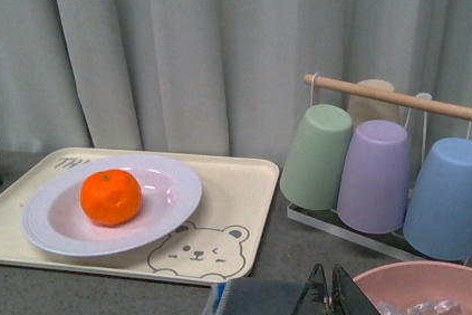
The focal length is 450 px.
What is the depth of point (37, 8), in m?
0.616
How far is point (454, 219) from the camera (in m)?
0.424
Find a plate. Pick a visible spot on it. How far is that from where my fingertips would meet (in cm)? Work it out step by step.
Where the fingertips would meet: pixel (314, 276), depth ≈ 10.0 cm
Plate: pixel (57, 226), depth ≈ 54.7 cm
Forward = object depth - fingertip depth = 54.7 - 10.0 = 44.7 cm
Right of the fingertips ≈ -28.3 cm
Down from the fingertips ≈ 3.9 cm
Straight-line distance = √(forward² + right² + down²) = √(44.7² + (-28.3)² + 3.9²) = 53.0 cm
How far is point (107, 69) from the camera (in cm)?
64.9
